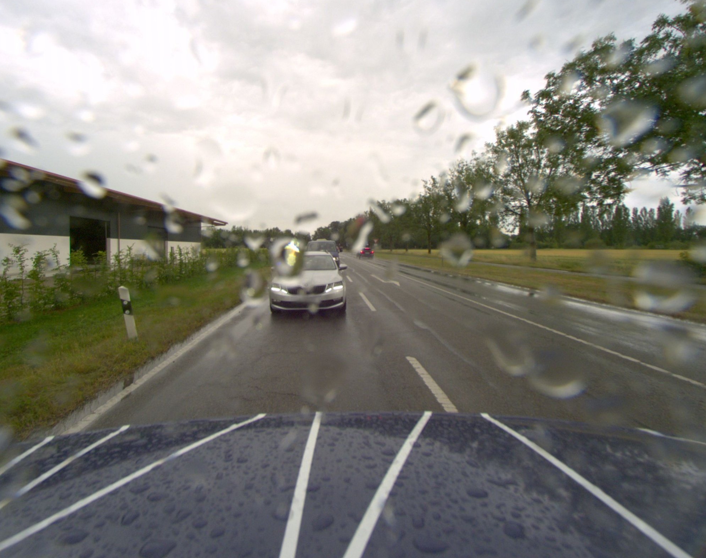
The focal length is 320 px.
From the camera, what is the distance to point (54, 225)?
25658 mm

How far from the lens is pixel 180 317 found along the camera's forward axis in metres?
7.34

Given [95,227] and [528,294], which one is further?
[95,227]

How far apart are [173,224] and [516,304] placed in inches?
2050

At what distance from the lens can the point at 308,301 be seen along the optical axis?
22.2 feet

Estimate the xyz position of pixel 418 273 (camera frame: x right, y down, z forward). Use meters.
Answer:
(3.61, -0.36, 19.07)

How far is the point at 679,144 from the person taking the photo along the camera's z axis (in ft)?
41.4

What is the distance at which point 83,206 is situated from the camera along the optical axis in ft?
94.8

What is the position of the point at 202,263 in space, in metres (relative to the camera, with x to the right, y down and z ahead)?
(-9.56, -0.95, 19.49)

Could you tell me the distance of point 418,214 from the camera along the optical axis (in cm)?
5200

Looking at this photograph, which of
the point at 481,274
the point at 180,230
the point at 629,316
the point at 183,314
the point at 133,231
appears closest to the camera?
the point at 183,314

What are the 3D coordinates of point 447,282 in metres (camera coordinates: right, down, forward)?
(4.11, 0.08, 15.00)

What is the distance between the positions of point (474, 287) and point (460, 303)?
3969 millimetres

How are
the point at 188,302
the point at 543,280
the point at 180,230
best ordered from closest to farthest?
1. the point at 188,302
2. the point at 543,280
3. the point at 180,230

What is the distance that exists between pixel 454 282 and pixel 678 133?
9.20m

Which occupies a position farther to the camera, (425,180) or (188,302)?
(425,180)

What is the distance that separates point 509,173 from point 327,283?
99.4 feet

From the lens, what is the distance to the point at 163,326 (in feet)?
21.7

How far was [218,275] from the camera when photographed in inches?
792

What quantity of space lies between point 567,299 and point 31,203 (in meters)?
35.8

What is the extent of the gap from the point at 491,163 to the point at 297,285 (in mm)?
26413

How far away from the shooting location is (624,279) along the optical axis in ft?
59.1
